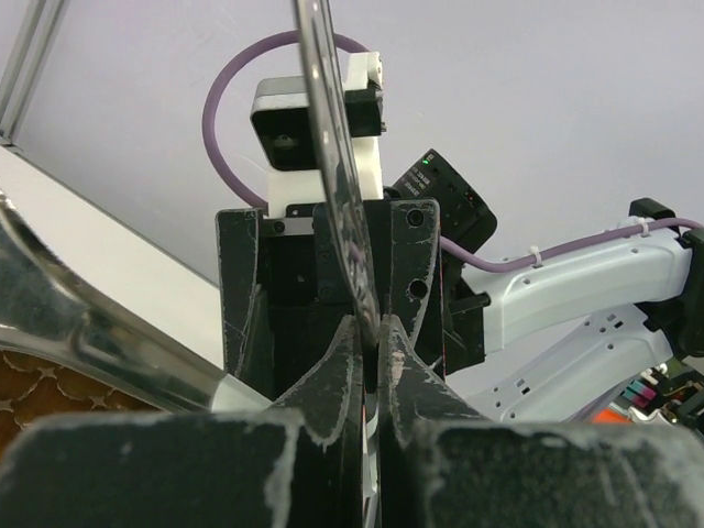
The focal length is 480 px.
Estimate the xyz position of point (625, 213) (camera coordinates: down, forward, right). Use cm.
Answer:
(-7.5, 68.6, 40.9)

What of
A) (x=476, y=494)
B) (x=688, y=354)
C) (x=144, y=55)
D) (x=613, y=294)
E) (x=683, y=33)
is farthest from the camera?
(x=144, y=55)

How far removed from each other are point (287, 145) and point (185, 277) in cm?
49.6

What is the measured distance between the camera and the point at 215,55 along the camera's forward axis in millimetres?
700

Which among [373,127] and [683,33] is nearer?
[373,127]

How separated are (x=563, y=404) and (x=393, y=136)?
439 millimetres

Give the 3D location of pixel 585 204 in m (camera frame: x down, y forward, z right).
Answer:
(-0.089, 0.687, 0.349)

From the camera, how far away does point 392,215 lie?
216 mm

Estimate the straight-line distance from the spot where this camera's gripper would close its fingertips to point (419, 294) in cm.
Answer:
6.2

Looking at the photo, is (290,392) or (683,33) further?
(683,33)

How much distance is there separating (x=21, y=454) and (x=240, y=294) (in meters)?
0.18

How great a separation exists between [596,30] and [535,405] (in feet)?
1.68

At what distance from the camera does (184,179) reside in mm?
760

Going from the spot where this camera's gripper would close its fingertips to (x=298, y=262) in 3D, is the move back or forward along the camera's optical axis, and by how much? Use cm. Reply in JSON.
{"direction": "forward", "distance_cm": 9.4}

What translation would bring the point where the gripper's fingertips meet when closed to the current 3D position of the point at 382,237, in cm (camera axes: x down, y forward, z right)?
(-3.2, 7.2, 0.7)

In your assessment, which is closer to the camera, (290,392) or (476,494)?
(476,494)

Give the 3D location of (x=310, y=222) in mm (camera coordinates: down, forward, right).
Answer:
(-21, 241, -20)

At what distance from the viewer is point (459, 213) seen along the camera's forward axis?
29.9 cm

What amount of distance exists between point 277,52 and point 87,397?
0.52m

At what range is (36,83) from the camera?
0.75 meters

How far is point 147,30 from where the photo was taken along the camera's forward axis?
0.70 meters

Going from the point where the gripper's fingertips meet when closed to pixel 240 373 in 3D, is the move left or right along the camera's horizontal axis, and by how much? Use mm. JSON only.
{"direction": "left", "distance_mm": 51}

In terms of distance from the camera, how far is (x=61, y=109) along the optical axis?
755mm

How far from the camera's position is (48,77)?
743 millimetres

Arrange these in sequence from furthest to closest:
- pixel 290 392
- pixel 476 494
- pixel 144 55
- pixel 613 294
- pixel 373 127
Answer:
pixel 144 55 > pixel 613 294 > pixel 373 127 > pixel 290 392 > pixel 476 494

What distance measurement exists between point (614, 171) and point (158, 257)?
668mm

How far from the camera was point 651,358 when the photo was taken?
40.7cm
